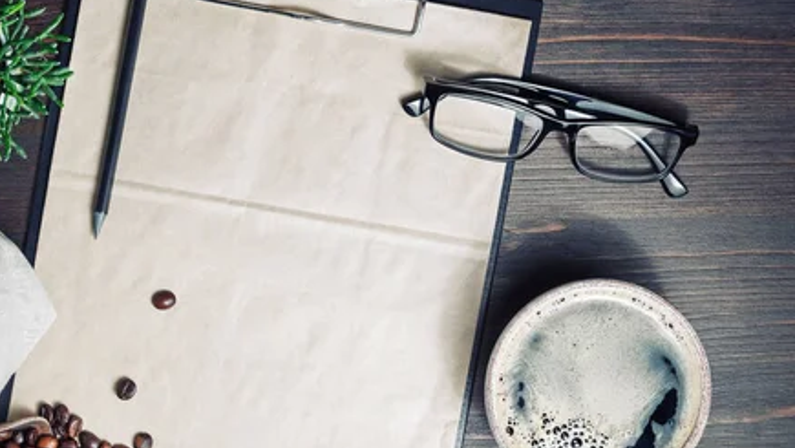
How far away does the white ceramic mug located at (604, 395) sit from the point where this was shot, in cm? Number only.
72
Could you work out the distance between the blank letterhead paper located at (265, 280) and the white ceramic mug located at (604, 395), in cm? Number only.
17
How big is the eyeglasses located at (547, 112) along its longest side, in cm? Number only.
14
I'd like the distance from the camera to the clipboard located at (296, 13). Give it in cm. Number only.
74
